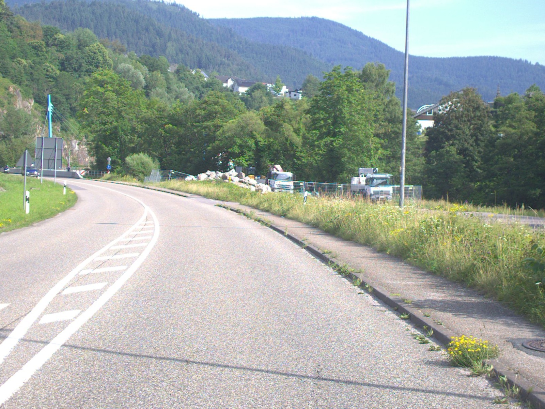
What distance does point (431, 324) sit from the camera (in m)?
12.5

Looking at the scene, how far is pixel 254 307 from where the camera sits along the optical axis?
14.6 metres

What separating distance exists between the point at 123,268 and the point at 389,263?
15.8ft

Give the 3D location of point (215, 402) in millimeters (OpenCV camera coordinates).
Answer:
(-403, 1397, 8306)

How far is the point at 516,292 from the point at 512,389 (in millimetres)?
5581

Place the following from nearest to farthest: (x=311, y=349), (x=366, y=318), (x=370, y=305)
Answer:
(x=311, y=349) < (x=366, y=318) < (x=370, y=305)

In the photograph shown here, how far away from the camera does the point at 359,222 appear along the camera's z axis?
30.9 m

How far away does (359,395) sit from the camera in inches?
334

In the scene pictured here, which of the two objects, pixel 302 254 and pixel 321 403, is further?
pixel 302 254

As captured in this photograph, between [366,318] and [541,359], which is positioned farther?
[366,318]

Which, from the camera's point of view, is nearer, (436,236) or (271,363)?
(271,363)

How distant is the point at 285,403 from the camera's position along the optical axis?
8.21 metres

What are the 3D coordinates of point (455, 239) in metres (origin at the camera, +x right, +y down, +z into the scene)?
(3.05, 0.58, 19.46)

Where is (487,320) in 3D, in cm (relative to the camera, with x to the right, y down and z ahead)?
(238, 128, 1297)

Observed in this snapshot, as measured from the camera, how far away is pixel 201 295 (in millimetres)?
15969

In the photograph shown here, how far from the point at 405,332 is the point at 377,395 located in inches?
146

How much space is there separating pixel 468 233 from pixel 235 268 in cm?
428

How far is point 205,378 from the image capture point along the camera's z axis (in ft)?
30.2

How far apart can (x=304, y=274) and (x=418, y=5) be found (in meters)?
18.0

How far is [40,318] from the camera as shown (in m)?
13.0

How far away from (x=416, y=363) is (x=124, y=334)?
3.24 meters

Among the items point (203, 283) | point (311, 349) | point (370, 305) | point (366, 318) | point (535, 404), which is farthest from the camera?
point (203, 283)

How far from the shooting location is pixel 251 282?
59.3 feet
